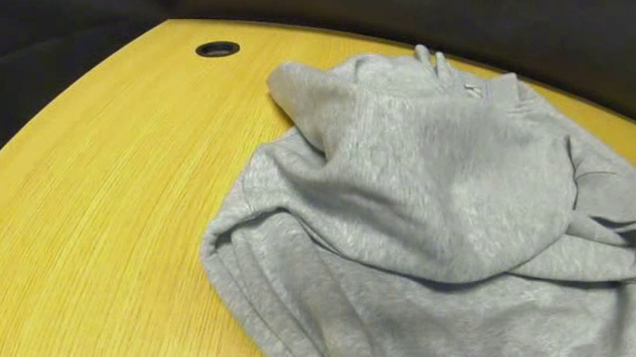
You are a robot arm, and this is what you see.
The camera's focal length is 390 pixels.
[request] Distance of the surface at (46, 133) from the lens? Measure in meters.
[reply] 0.294
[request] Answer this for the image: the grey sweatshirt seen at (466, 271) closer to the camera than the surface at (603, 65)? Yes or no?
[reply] Yes.
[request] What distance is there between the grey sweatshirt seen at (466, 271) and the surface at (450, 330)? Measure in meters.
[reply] 0.040
